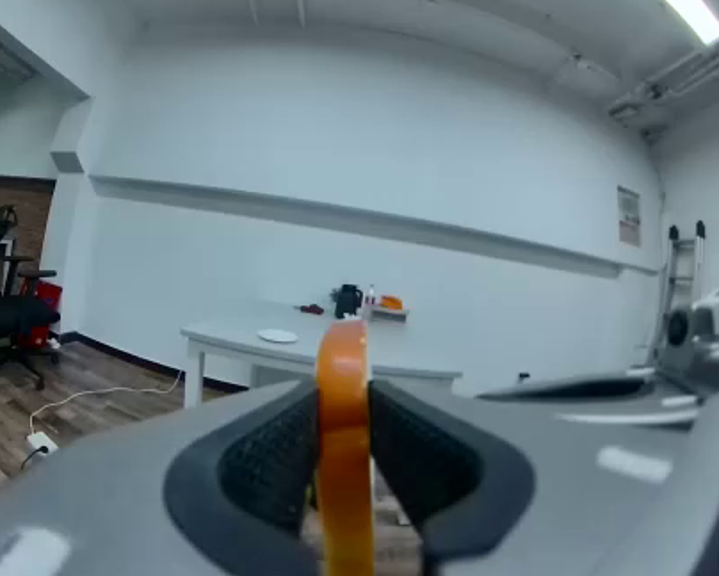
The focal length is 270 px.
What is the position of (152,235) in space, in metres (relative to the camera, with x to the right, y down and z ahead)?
(-1.496, -0.343, 1.590)

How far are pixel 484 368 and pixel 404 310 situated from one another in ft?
2.84

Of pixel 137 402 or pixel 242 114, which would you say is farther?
pixel 242 114

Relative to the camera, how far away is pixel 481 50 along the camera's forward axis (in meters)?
1.63

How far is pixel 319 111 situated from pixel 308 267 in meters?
1.08

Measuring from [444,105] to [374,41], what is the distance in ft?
2.48

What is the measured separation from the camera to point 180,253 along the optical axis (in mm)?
1629

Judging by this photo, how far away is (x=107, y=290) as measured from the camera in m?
1.57

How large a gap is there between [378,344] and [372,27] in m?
2.31

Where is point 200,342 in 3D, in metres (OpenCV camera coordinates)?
(-0.540, 0.200, 0.832)

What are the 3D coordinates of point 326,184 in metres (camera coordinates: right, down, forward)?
(-0.202, -0.655, 1.592)

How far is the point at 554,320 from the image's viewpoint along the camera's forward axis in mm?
2018

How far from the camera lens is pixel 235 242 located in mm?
1674

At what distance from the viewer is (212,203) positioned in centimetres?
163.3

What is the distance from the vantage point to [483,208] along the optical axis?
174.2cm

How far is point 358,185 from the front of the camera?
161.9 cm

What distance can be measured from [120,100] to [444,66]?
8.610 feet

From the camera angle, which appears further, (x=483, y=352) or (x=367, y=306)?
(x=483, y=352)

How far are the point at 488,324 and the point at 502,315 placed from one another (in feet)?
0.45

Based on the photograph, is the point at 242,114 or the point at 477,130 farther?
the point at 477,130

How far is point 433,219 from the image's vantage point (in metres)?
1.70
